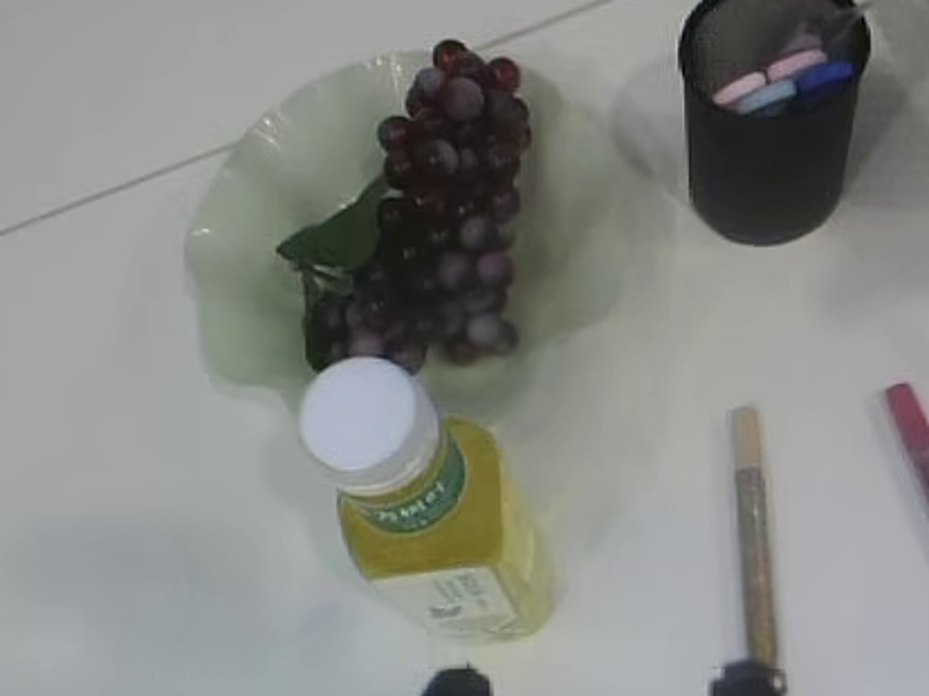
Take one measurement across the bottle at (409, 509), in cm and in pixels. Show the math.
Actual size ≈ 6.2 cm
Endpoints: (346, 540), (504, 465)
Size in pixels = √((504 - 346)² + (540 - 465)²) = 175 px
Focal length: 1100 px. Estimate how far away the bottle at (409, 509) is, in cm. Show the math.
Distance = focal length × actual size / size in pixels = 1100 × 6.2 / 175 = 39.0 cm
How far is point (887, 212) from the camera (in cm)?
56.7
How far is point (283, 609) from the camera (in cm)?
52.8
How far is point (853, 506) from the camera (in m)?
0.511
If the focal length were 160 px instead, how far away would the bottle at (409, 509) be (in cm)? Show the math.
Distance = focal length × actual size / size in pixels = 160 × 6.2 / 175 = 5.7 cm
